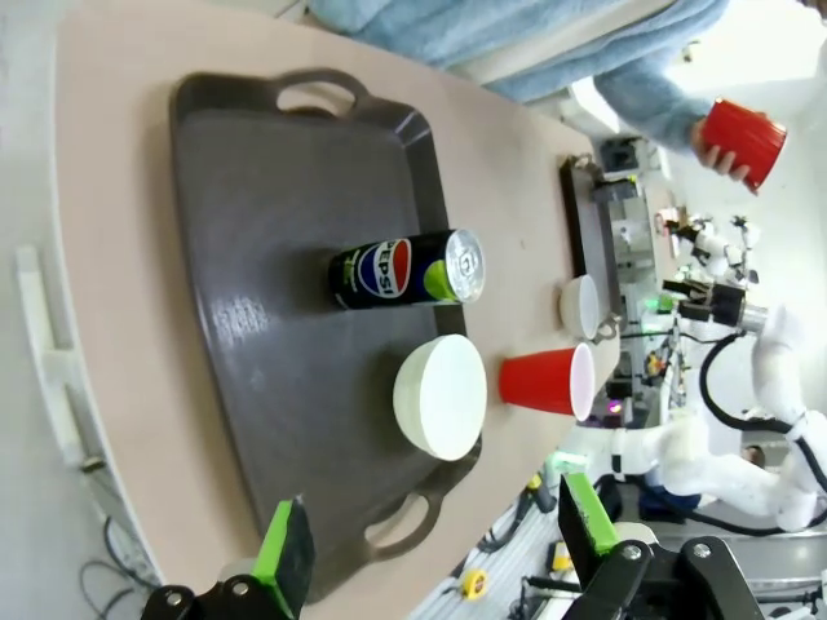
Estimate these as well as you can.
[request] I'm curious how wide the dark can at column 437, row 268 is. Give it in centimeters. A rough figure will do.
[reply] 5 cm
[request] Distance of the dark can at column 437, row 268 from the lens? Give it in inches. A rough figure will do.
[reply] 12 in
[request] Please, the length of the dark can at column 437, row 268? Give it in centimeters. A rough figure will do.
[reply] 12 cm
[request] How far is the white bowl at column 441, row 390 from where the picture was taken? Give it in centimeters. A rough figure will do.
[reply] 40 cm
